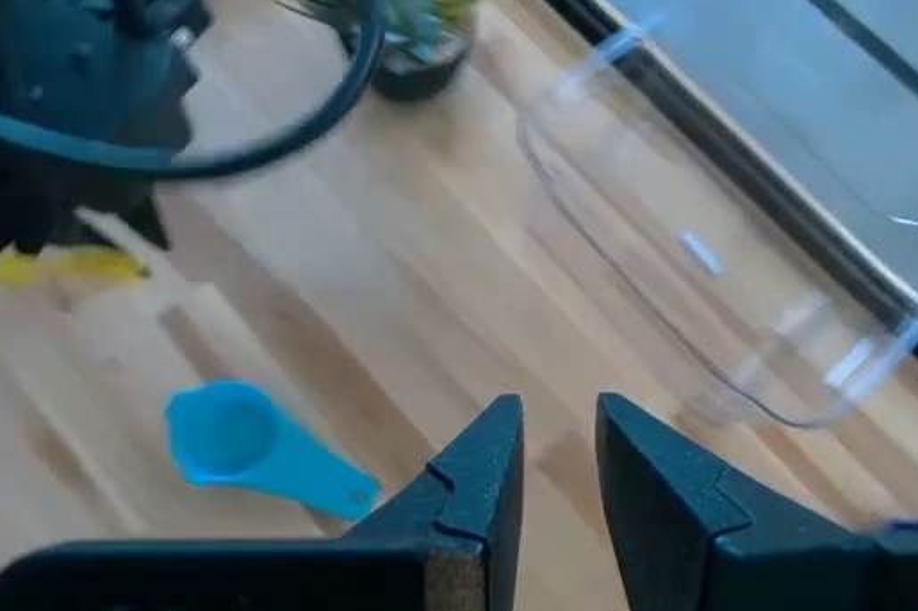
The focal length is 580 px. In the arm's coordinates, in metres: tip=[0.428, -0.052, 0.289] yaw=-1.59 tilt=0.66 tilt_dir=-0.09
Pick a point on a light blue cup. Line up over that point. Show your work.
Light blue cup: at (243, 448)
Going straight down, the gripper lands at: (503, 474)
Error right in the picture: about -0.166 m
Error up in the picture: about 0.014 m
Picture right, in the arm's axes = (cos(yaw), sin(yaw)) = (cos(-1.59), sin(-1.59)) = (-0.019, -1.000)
Picture up, in the arm's axes = (-sin(yaw), cos(yaw)) = (1.000, -0.019)
Move = error right * picture right + error up * picture up = -0.166 * (-0.019, -1.000) + 0.014 * (1.000, -0.019) = (0.017, 0.166) m
New position = tip + move = (0.428, -0.052) + (0.017, 0.166) = (0.445, 0.114) m
Distance to move = sqrt(0.017^2 + 0.166^2) = 0.167 m
Lined up already (within 0.02 m)? 0.167 >= 0.02, so no
